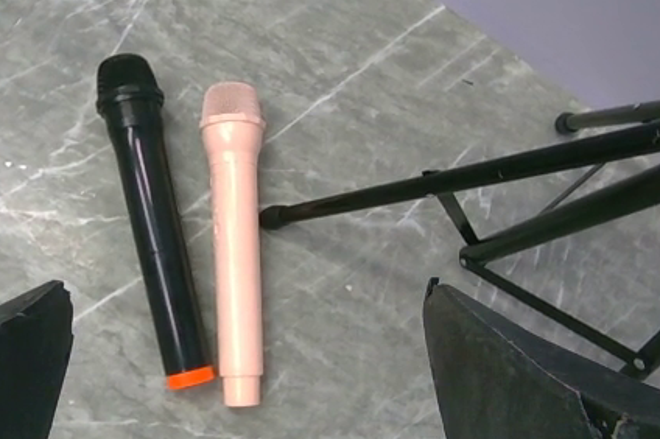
- Would swinging the camera left bring the black microphone at (x=129, y=98) closer to the middle of the image?
- yes
- In a mirrored, selfie-style preview of this shot, which way from the peach-coloured microphone at (x=231, y=108) is the black microphone at (x=129, y=98): left or right?
- right
